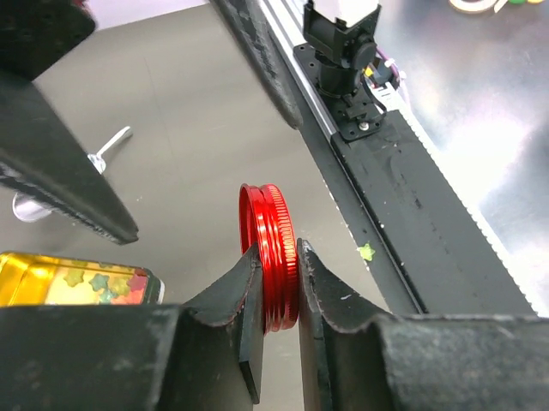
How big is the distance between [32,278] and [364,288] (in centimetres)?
39.1

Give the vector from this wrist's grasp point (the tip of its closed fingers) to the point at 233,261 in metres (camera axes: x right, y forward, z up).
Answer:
(-0.056, 0.260, -0.049)

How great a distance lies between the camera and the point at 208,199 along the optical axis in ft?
1.454

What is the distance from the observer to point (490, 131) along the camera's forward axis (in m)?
0.491

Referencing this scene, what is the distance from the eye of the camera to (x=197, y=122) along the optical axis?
0.494 metres

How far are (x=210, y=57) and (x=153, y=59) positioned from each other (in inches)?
3.63

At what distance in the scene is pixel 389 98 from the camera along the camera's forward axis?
511mm

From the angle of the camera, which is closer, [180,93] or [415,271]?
[415,271]

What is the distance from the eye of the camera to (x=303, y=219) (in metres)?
0.433

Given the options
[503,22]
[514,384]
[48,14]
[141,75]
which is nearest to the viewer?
[514,384]

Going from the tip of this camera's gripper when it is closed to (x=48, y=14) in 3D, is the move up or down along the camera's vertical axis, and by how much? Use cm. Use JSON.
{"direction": "up", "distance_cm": 8.7}

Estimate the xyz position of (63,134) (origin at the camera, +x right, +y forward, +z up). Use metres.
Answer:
(-0.084, 0.129, 0.028)

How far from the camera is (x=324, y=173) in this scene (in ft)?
1.558

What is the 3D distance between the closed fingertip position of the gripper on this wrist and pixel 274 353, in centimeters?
26.2

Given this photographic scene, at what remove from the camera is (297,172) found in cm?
46.2

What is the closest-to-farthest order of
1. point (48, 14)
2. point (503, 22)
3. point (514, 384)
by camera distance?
1. point (514, 384)
2. point (48, 14)
3. point (503, 22)

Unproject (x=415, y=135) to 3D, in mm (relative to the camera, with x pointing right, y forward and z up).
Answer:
(196, 479, 101)

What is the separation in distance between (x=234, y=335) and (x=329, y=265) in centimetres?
36.7

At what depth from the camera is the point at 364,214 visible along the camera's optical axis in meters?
0.455

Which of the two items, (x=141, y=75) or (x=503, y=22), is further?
(x=503, y=22)

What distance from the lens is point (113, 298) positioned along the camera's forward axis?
38.2cm

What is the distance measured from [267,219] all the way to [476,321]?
0.298 feet

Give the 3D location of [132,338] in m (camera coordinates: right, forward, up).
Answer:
(-0.014, 0.032, -0.013)

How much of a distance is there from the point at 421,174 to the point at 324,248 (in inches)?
6.76

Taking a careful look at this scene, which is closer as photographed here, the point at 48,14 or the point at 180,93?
the point at 48,14

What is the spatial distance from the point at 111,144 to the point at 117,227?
393mm

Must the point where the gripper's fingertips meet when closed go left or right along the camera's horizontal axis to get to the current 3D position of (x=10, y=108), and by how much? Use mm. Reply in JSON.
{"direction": "left", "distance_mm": 90}
